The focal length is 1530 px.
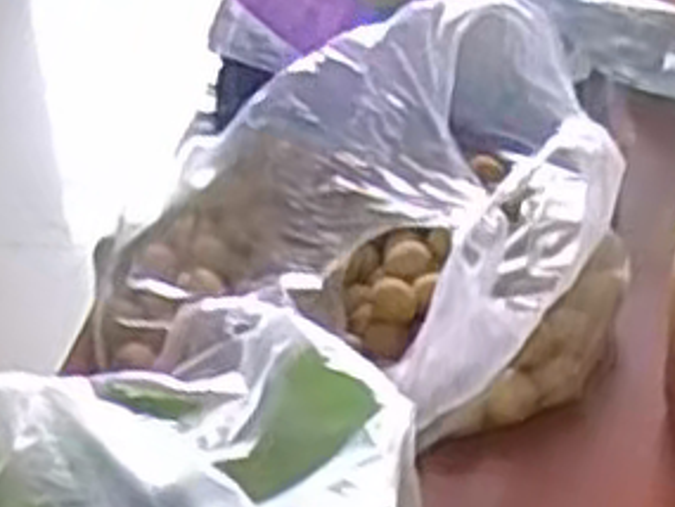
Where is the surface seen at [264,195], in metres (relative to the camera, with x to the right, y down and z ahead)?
(-0.039, -0.031, 0.825)

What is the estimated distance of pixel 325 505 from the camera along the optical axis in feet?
1.784

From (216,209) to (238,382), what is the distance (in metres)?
0.191

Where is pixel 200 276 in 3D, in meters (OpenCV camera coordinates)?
(-0.069, 0.012, 0.779)

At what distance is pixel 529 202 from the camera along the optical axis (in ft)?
2.486

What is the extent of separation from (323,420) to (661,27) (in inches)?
17.25

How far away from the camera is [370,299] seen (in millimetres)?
761

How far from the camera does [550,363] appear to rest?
72.9cm

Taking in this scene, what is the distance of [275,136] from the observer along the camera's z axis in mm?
814

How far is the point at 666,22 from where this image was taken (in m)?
0.927

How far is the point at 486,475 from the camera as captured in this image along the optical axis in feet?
2.408

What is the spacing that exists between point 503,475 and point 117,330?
0.207 metres

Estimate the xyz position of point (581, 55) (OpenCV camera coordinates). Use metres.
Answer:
(0.152, -0.122, 0.955)

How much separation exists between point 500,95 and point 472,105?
0.053 ft

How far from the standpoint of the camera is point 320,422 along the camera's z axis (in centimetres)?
59.2

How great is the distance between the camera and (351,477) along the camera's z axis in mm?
559
